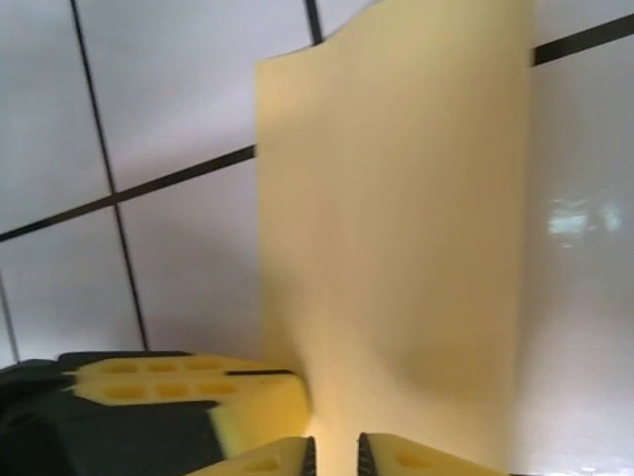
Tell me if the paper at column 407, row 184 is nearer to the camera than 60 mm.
no
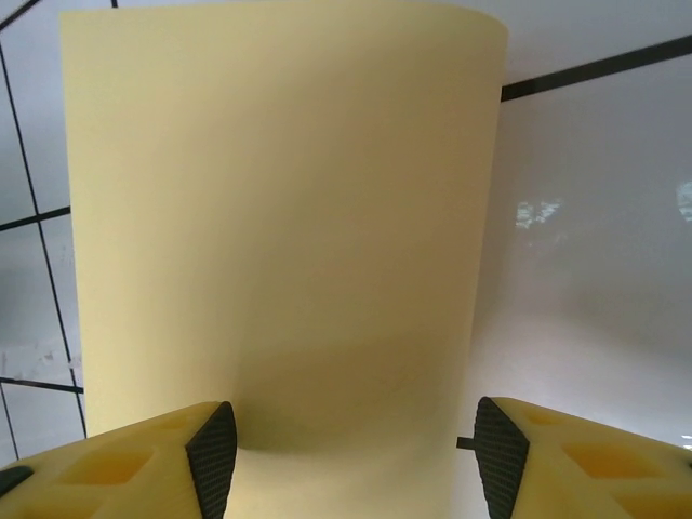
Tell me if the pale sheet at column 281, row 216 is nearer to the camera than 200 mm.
yes
